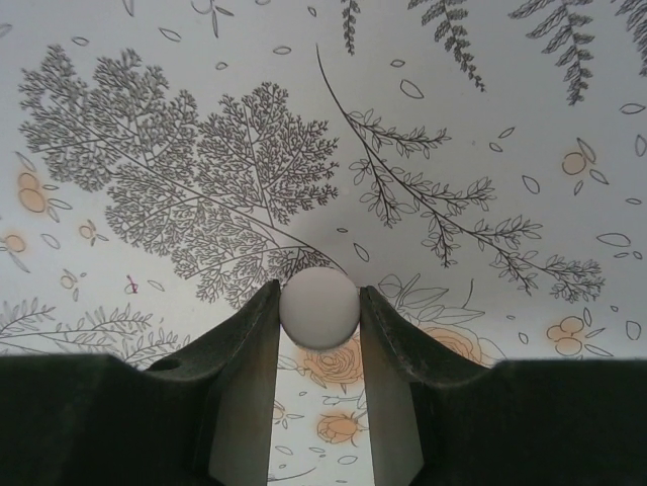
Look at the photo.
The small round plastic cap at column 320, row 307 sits 15 millimetres from the gripper's fingertips.
